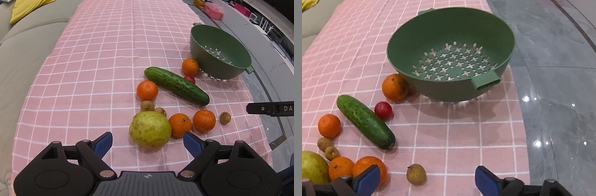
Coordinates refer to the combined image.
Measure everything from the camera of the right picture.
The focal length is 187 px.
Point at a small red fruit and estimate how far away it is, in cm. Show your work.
Location: (383, 110)
Edges: (376, 103), (391, 118)
Size in pixels = √((391 − 376)² + (118 − 103)²) = 21 px
Physical size ≈ 3.4 cm
Distance = focal length × physical size ÷ size in pixels = 187 × 3.4 ÷ 21 = 30.3 cm
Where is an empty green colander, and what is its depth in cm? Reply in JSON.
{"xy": [451, 56], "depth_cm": 34.8}
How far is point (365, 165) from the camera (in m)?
0.229
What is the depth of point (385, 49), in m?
0.405
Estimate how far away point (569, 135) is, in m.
0.604
